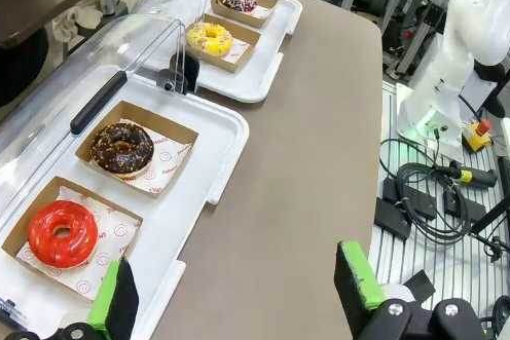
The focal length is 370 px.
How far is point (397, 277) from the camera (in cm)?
64.8
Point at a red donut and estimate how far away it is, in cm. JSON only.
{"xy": [68, 252], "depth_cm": 42.1}
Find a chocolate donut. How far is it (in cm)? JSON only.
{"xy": [122, 147], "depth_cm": 53.6}
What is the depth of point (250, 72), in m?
0.727
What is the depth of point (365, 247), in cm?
52.5
